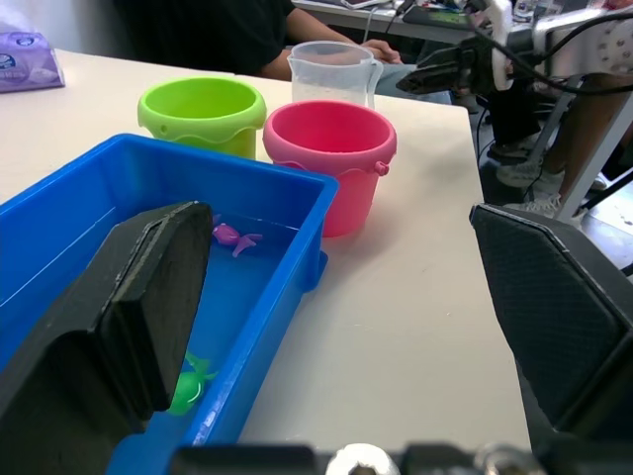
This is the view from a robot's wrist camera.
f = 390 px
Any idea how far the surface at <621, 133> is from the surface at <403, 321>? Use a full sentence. Taking depth into account, the surface at <621, 133> and the surface at <403, 321> are 1.107 m apart.
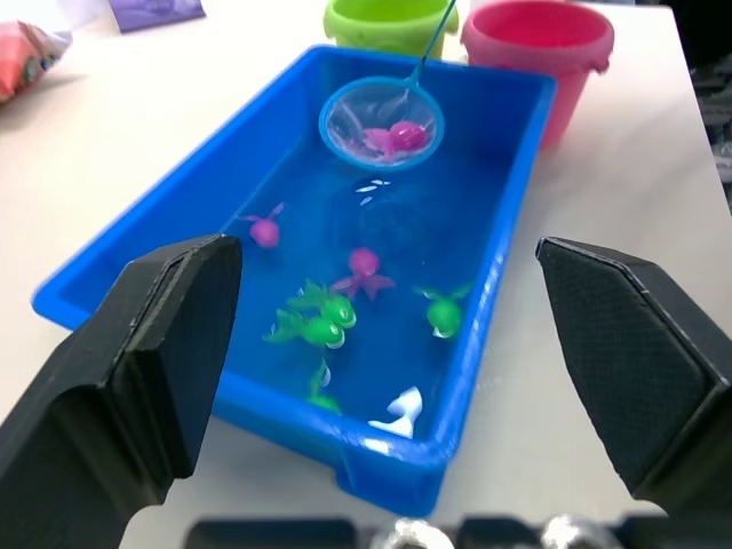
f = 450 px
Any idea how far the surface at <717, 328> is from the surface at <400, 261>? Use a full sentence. Taking depth into account, the surface at <717, 328> and the surface at <400, 261> are 0.215 m apart.
